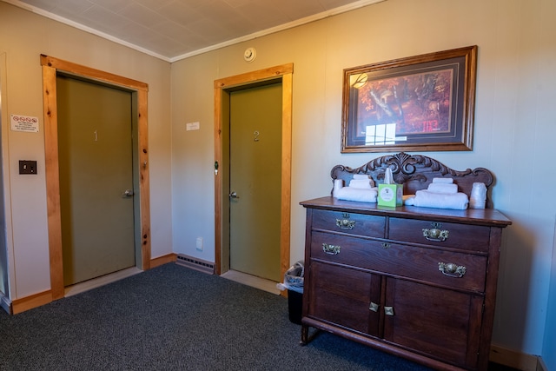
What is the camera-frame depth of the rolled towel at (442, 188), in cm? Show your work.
Edge pixels: (427, 188), (458, 188)
Physical size parallel to the image plane ≈ 19.6 cm
Size in the image = 458 - 427 = 31 px
Focal length ≈ 260 px
Depth = focal length · physical size / size in the image = 260 · 19.6 / 31 = 164.4 cm
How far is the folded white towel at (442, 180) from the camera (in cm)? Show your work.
Edge pixels: (432, 180), (453, 181)
Physical size parallel to the image plane ≈ 14.1 cm
Size in the image = √((453 - 432)² + (181 - 180)²) = 21 px
Depth = focal length · physical size / size in the image = 260 · 14.1 / 21 = 174.6 cm
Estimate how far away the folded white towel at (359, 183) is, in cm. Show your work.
Edge pixels: (349, 184), (373, 184)
Physical size parallel to the image plane ≈ 17.5 cm
Size in the image = 373 - 349 = 24 px
Depth = focal length · physical size / size in the image = 260 · 17.5 / 24 = 189.6 cm
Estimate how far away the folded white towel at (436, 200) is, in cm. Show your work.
Edge pixels: (405, 200), (468, 204)
Physical size parallel to the image plane ≈ 36.7 cm
Size in the image = √((468 - 405)² + (204 - 200)²) = 63 px
Depth = focal length · physical size / size in the image = 260 · 36.7 / 63 = 151.5 cm
